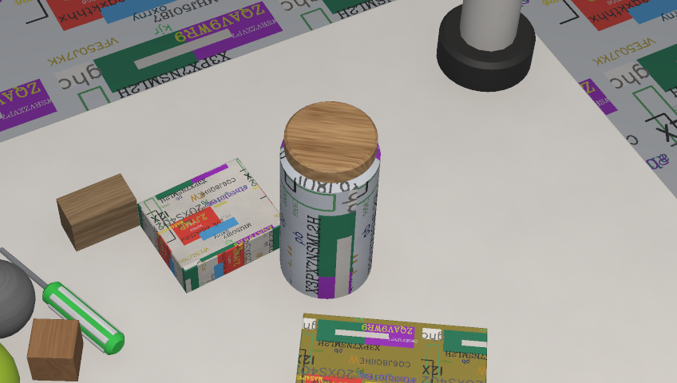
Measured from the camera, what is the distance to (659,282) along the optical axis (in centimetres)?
108.3

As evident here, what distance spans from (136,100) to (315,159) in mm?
280

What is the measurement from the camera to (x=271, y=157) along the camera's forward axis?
114.8cm

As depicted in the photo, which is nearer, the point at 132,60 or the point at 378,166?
the point at 378,166

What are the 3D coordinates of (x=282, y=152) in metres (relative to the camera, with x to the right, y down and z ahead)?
(-0.038, -0.026, 0.977)

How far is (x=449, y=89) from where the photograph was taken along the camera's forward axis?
1.199m

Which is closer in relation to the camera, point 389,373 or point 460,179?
point 389,373

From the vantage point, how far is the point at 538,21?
236.1cm

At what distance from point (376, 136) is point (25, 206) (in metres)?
0.307

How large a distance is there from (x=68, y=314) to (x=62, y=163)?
15.5 centimetres

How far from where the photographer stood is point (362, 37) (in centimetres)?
123.4

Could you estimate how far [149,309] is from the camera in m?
1.054

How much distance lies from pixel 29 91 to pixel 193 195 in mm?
1214

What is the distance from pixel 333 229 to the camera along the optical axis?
0.991 meters

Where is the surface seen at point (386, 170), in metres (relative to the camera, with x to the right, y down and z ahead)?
(0.038, -0.017, 1.143)

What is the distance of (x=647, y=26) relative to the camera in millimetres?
2361

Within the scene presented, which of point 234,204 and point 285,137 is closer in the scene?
point 285,137
